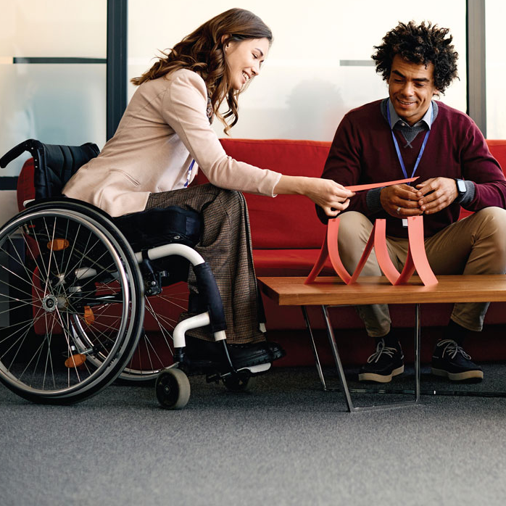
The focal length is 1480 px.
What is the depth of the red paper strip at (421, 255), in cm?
461.4
